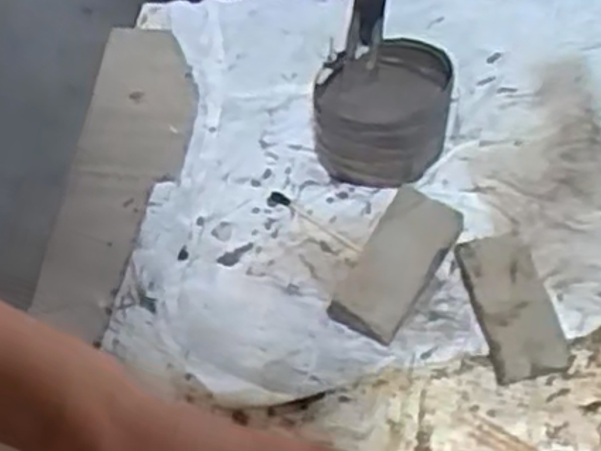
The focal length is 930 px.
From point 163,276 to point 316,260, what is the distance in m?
0.07

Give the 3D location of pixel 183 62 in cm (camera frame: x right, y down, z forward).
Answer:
(-6.9, -9.4, 54.3)

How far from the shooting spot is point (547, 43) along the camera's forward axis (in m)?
0.51

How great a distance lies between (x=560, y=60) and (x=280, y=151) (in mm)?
154

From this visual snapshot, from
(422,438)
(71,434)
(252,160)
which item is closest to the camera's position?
(71,434)

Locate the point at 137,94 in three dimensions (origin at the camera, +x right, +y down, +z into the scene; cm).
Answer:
(-9.4, -7.5, 53.1)

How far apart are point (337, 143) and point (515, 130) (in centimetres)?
9.0

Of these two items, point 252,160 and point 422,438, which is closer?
point 422,438

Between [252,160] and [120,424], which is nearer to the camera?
[120,424]

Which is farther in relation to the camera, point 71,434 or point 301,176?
point 301,176

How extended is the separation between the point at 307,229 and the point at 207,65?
13.3 cm

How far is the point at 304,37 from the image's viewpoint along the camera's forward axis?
21.72 inches

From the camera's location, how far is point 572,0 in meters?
0.53

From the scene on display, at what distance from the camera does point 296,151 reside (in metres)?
0.49

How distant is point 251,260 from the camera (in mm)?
451

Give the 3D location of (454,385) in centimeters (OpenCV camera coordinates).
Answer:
(6.7, 7.0, 40.9)

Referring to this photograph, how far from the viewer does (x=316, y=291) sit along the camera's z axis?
1.431 feet

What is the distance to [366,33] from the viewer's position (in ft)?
1.53

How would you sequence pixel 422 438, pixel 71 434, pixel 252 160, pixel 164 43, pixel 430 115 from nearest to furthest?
pixel 71 434 < pixel 422 438 < pixel 430 115 < pixel 252 160 < pixel 164 43

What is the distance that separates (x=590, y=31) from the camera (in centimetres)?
50.8

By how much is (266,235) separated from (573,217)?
0.485 ft

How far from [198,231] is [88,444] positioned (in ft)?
0.52

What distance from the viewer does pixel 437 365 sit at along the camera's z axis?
0.41m
